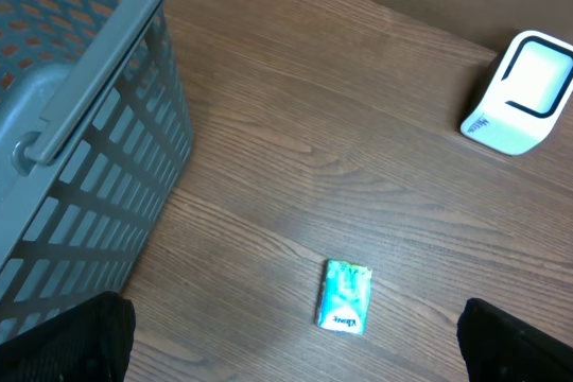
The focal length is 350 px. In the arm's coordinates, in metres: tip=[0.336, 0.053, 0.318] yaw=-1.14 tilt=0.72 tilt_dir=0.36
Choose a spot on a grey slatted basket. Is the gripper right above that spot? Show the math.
Grey slatted basket: at (73, 132)
Spot straight below the gripper: (273, 291)
Gap right in the picture: about -0.100 m
Gap up in the picture: about 0.076 m
Picture right, in the arm's axes = (cos(yaw), sin(yaw)) = (cos(-1.14), sin(-1.14)) = (0.418, -0.909)
Picture up, in the arm's axes = (-sin(yaw), cos(yaw)) = (0.909, 0.418)
Move = gap right * picture right + gap up * picture up = -0.100 * (0.418, -0.909) + 0.076 * (0.909, 0.418) = (0.027, 0.123) m
Goal = tip + move = (0.336, 0.053) + (0.027, 0.123) = (0.363, 0.176) m
Length of the move = sqrt(0.027^2 + 0.123^2) = 0.126 m
Lined up (within 0.02 m)? 0.126 >= 0.02, so no
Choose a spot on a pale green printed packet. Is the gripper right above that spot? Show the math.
Pale green printed packet: at (347, 285)
Spot straight below the gripper: (273, 291)
Gap right in the picture: about 0.083 m
Gap up in the picture: about 0.007 m
Picture right, in the arm's axes = (cos(yaw), sin(yaw)) = (cos(-1.14), sin(-1.14)) = (0.418, -0.909)
Picture up, in the arm's axes = (-sin(yaw), cos(yaw)) = (0.909, 0.418)
Move = gap right * picture right + gap up * picture up = 0.083 * (0.418, -0.909) + 0.007 * (0.909, 0.418) = (0.041, -0.073) m
Goal = tip + move = (0.336, 0.053) + (0.041, -0.073) = (0.377, -0.020) m
Length of the move = sqrt(0.041^2 + (-0.073)^2) = 0.084 m
Lined up (within 0.02 m)? 0.084 >= 0.02, so no
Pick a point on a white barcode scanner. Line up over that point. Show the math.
White barcode scanner: at (509, 122)
Spot straight below the gripper: (273, 291)
Gap right in the picture: about 0.278 m
Gap up in the picture: about 0.199 m
Picture right, in the arm's axes = (cos(yaw), sin(yaw)) = (cos(-1.14), sin(-1.14)) = (0.418, -0.909)
Picture up, in the arm's axes = (-sin(yaw), cos(yaw)) = (0.909, 0.418)
Move = gap right * picture right + gap up * picture up = 0.278 * (0.418, -0.909) + 0.199 * (0.909, 0.418) = (0.297, -0.170) m
Goal = tip + move = (0.336, 0.053) + (0.297, -0.170) = (0.633, -0.117) m
Length of the move = sqrt(0.297^2 + (-0.170)^2) = 0.342 m
Lined up to begin with (within 0.02 m)? 0.342 >= 0.02, so no
